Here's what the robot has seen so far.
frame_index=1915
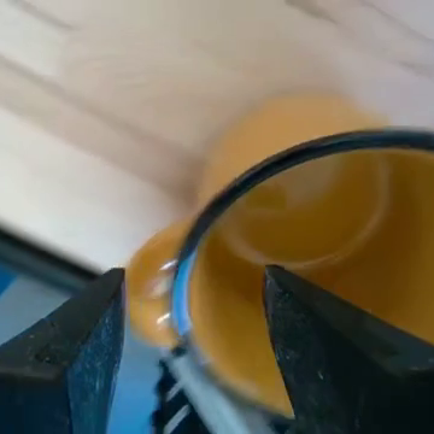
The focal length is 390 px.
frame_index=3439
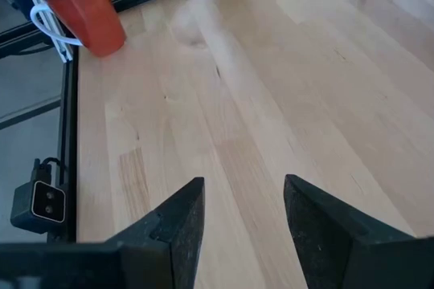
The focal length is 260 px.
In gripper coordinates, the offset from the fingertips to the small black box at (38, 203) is 8.2 inches to the left, 4.0 inches down and 5.7 inches forward.
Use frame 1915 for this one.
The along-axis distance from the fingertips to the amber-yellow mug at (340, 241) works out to 3.3 inches.
